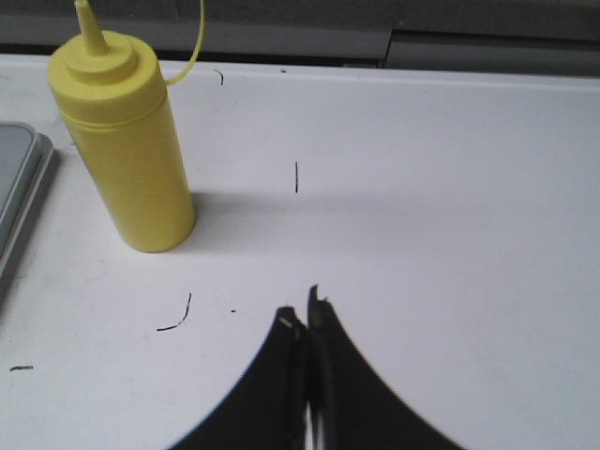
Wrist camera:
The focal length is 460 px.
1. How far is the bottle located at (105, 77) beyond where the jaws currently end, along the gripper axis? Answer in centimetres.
15.9 centimetres
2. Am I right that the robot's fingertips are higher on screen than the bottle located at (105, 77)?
no
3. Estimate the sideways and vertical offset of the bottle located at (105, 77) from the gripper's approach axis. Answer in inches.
left 4.2 inches, up 2.0 inches
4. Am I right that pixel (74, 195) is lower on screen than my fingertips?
no
